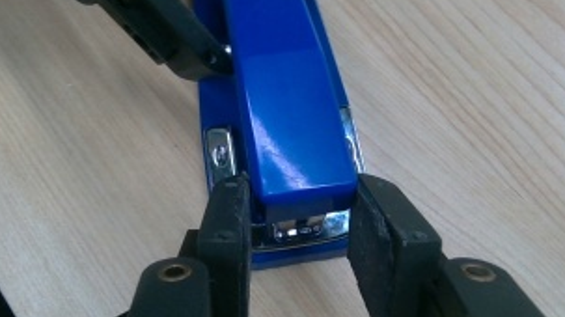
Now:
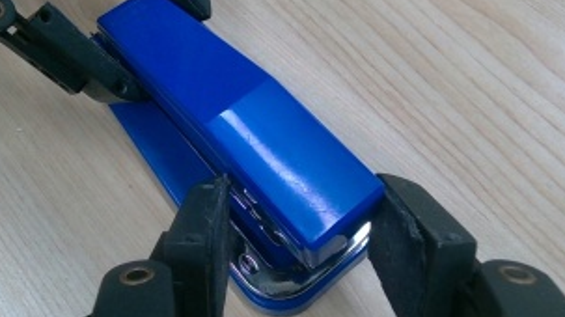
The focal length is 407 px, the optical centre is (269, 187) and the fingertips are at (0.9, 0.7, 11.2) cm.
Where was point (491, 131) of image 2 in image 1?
[527, 112]
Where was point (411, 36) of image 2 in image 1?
[453, 16]
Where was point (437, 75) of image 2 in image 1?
[477, 55]
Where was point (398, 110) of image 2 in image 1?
[437, 87]
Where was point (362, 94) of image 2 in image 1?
[404, 69]
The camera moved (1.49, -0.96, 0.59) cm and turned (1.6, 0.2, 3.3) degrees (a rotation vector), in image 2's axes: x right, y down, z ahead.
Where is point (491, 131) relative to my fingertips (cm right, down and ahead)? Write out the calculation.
Match in image 1: (527, 112)
Lens distortion: small
Without the rotation = (527, 112) rotated by (-1.6, -0.2, -3.3) degrees = (519, 109)
Shift in x = 519 − 491 = 28 px
Pixels from centre = 519 − 269 = 250 px
Depth = (focal length × move right − pixels from centre × move ahead) / shift = (407 × 1.49 − 250 × 0.59) / 28 = (606.43 − 147.5) / 28 = 458.93 / 28 = 16.4 cm
Right of the camera = (x − centre x) × depth / focal length = (491 − 269) × 16.4 / 407 = 8.9 cm
Down from the camera = (y − centre y) × depth / focal length = (131 − 187) × 16.4 / 407 = -2.3 cm
From the fingertips = (right, down, depth) − fingertips = (8.9, -2.3, 16.4) − (0.9, 0.7, 11.2) = (8.0, -3.0, 5.2) cm
Is that point where the fingertips would close? no
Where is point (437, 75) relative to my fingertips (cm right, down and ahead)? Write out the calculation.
Match in image 1: (477, 55)
Lens distortion: small
Without the rotation = (477, 55) rotated by (-1.6, -0.2, -3.3) degrees = (466, 56)
Shift in x = 466 − 437 = 29 px
Pixels from centre = 466 − 269 = 197 px
Depth = (focal length × move right − pixels from centre × move ahead) / shift = (407 × 1.49 − 197 × 0.59) / 29 = (606.43 − 116.23) / 29 = 490.2 / 29 = 16.9 cm
Right of the camera = (x − centre x) × depth / focal length = (437 − 269) × 16.9 / 407 = 7.0 cm
Down from the camera = (y − centre y) × depth / focal length = (75 − 187) × 16.9 / 407 = -4.7 cm
From the fingertips = (right, down, depth) − fingertips = (7.0, -4.7, 16.9) − (0.9, 0.7, 11.2) = (6.1, -5.4, 5.7) cm
Is that point where the fingertips would close? no
